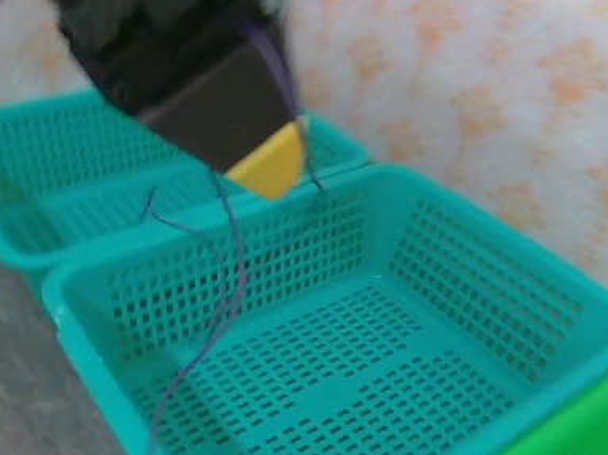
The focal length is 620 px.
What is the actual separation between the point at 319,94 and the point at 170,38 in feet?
1.77

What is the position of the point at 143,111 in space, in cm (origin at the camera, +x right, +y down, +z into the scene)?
(-5.3, -3.8, 20.4)

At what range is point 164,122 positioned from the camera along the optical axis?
203 mm

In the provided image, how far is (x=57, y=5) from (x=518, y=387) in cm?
45.1

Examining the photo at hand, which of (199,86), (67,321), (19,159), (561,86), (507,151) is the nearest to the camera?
(199,86)

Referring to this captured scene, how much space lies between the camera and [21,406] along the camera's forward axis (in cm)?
43.4

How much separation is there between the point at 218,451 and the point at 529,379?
0.839 feet

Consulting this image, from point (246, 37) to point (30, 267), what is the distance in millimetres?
275

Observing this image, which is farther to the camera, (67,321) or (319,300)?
(319,300)

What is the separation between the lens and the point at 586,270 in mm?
527

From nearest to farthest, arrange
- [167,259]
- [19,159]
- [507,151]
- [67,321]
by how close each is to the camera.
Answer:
[67,321] → [167,259] → [507,151] → [19,159]

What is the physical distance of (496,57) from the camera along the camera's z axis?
21.38 inches

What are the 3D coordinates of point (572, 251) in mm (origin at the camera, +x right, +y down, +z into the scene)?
(221, 20, 533)

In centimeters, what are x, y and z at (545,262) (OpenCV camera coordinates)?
(18.4, 2.7, 49.3)

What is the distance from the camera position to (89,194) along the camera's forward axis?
2.176 ft

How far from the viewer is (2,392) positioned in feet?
1.45

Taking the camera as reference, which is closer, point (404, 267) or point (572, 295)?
point (572, 295)

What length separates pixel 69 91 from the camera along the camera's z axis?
0.64 metres

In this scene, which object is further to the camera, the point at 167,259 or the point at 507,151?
the point at 507,151

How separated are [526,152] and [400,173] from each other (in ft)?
0.35

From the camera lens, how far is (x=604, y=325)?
18.02 inches

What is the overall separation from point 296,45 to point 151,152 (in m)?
0.21

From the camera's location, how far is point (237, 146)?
21.6 centimetres
